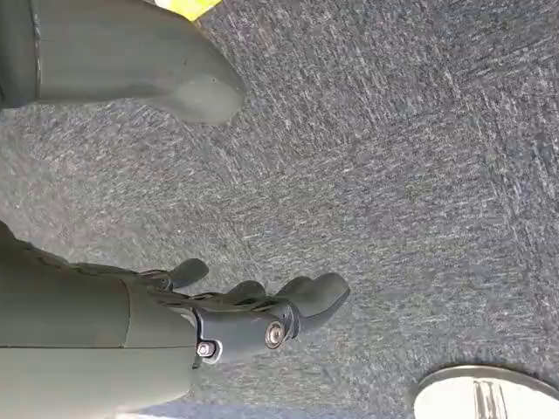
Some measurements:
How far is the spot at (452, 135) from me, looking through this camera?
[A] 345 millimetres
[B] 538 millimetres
B
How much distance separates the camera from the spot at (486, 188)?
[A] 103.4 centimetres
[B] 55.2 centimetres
B
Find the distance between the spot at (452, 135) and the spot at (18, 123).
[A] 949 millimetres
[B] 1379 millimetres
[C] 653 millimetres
A
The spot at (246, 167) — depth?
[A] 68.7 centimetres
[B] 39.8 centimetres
A
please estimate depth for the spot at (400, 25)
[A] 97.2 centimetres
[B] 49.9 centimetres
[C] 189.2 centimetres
B
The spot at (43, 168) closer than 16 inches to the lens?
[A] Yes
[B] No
B
